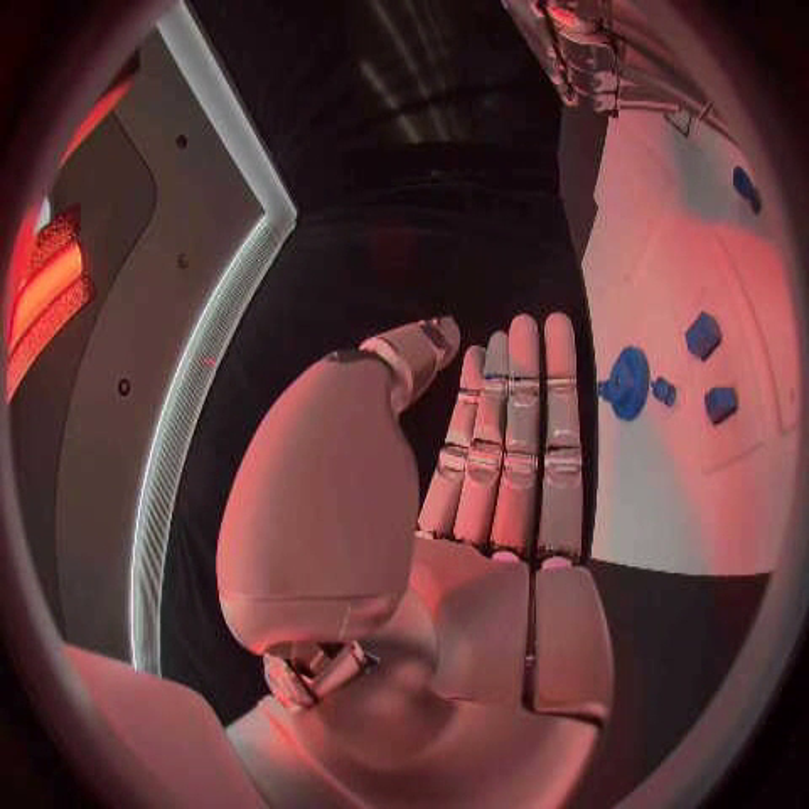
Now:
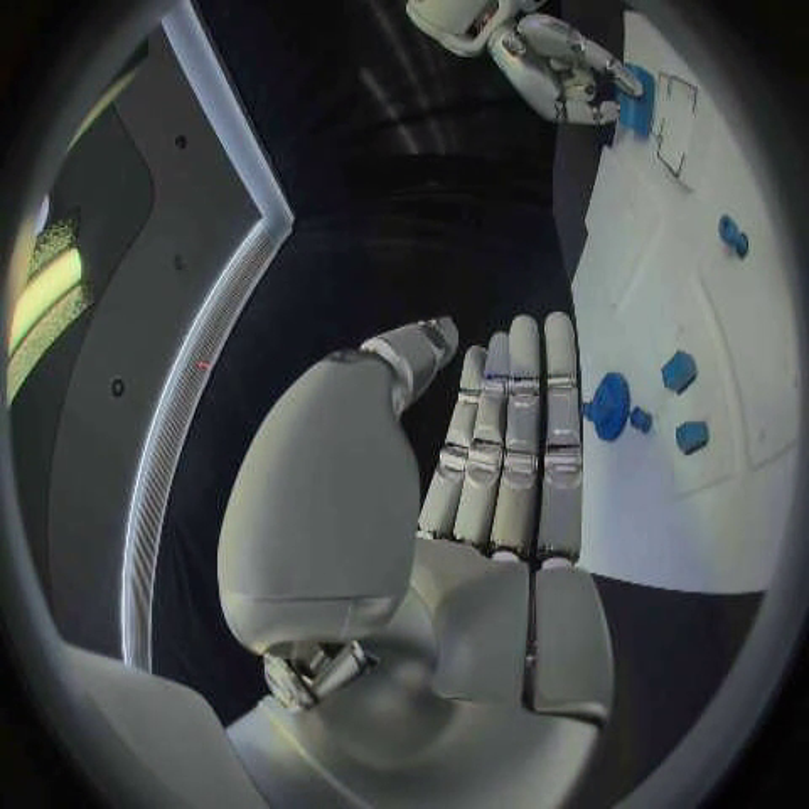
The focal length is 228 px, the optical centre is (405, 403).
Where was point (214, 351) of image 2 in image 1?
[220, 349]
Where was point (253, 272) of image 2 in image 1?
[257, 269]
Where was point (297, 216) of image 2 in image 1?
[300, 211]
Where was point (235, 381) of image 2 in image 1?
[240, 378]
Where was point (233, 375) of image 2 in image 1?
[238, 372]
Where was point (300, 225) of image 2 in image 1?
[304, 220]
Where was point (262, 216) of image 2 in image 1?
[264, 212]
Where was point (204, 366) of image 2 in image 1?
[211, 363]
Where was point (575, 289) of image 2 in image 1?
[585, 267]
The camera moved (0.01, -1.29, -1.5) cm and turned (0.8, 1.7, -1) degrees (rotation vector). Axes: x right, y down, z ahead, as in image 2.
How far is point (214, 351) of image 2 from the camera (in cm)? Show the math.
Match in image 1: (220, 349)
Lens distortion: too large to triangulate
Depth by eye ≈ 96.4 cm
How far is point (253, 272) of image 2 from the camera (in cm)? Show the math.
Match in image 1: (257, 269)
Lens distortion: too large to triangulate
Depth by eye ≈ 110.9 cm
